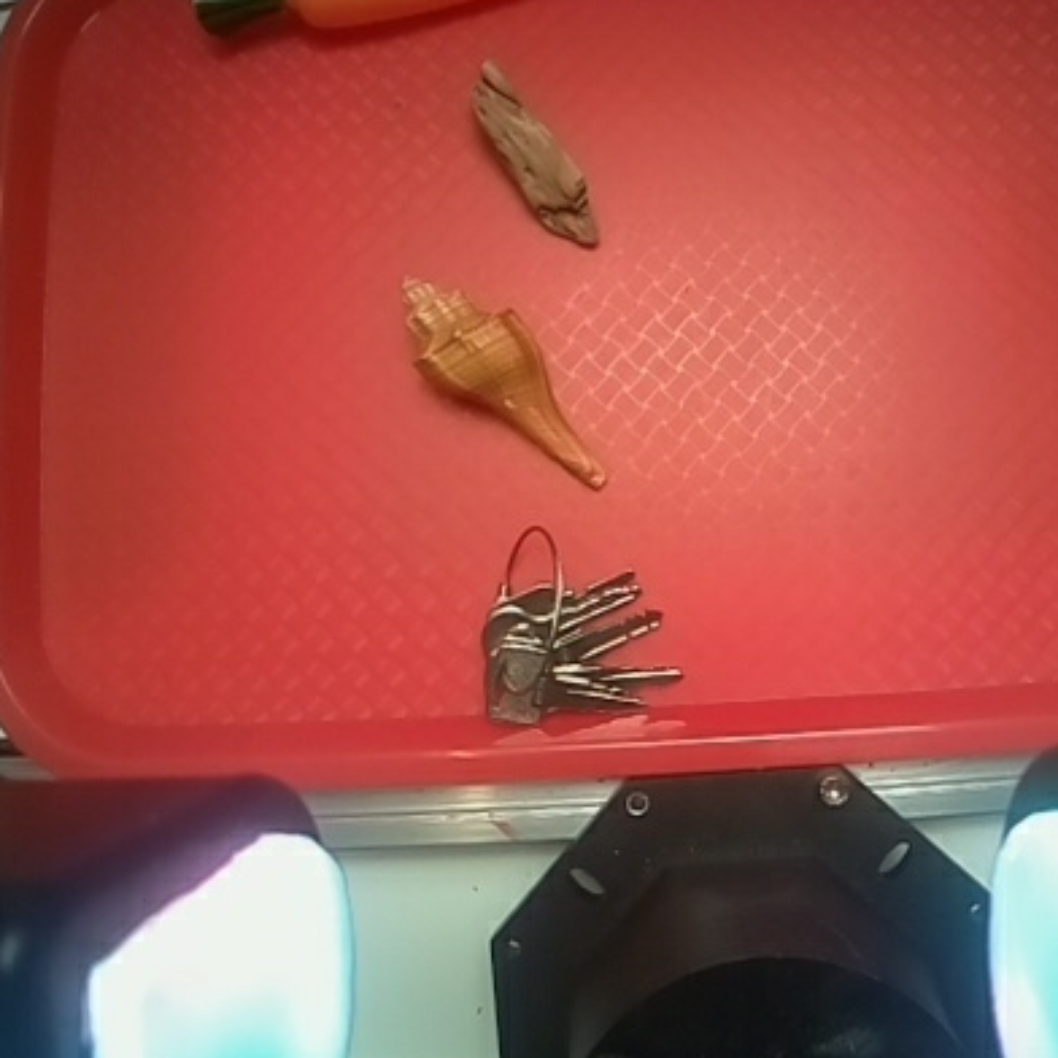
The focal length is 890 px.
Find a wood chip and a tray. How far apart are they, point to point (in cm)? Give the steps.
Wood chip: pixel (535, 155), depth ≈ 28.7 cm
Tray: pixel (900, 325), depth ≈ 29.6 cm
Difference across the image ≈ 13.2 cm
Depth difference = 29.6 - 28.7 = 0.9 cm
Straight-line distance = sqrt(difference across the image^2 + depth difference^2) = sqrt(13.2^2 + 0.9^2) = 13.2 cm
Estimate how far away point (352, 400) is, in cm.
29.7
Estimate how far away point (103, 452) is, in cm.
29.7
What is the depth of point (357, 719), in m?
0.29
